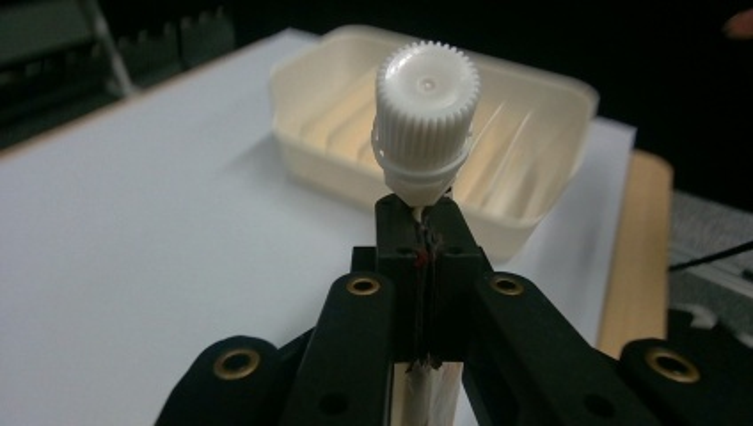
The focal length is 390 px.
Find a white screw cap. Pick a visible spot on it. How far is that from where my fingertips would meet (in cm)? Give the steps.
Where the fingertips would meet: pixel (409, 238), depth: about 11.4 cm
White screw cap: pixel (427, 105), depth: about 7.9 cm
Forward = object depth - fingertip depth = 7.9 - 11.4 = -3.5 cm
Right of the fingertips: about 0.1 cm
Down from the fingertips: about -3.0 cm
Distance = sqrt(forward^2 + right^2 + down^2) = sqrt((-3.5)^2 + 0.1^2 + (-3.0)^2) = 4.6 cm
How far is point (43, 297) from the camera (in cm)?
25.2
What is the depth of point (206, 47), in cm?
208.6
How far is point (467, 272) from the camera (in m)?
0.080
